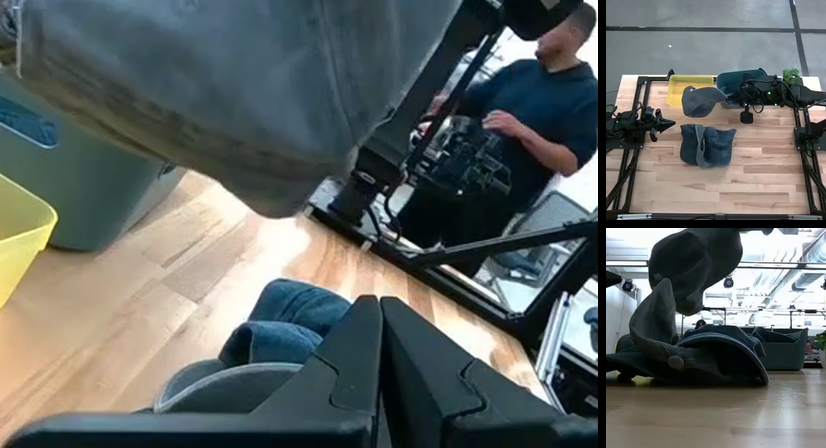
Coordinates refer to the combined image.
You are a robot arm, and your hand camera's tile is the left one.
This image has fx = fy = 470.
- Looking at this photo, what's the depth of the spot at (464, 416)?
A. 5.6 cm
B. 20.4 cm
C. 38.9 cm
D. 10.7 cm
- A
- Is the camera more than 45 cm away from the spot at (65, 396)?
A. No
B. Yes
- A
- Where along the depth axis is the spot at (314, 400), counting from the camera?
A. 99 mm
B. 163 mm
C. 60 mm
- C
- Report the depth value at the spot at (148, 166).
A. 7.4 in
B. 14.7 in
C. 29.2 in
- B
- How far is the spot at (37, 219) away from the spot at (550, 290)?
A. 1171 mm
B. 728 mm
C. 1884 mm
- B
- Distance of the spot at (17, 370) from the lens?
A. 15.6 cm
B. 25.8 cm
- B
